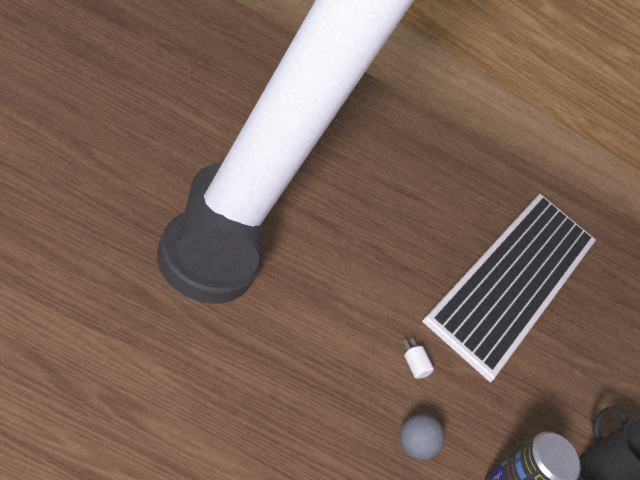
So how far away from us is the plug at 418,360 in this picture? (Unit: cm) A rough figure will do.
106
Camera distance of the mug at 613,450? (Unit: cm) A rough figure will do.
103
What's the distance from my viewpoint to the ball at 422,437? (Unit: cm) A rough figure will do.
96
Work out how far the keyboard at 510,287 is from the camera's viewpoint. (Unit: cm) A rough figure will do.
124
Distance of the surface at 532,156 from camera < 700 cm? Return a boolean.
true
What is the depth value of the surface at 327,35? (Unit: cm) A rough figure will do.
74
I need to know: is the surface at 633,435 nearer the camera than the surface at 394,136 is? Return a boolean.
true
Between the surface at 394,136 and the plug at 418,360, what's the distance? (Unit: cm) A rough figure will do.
48
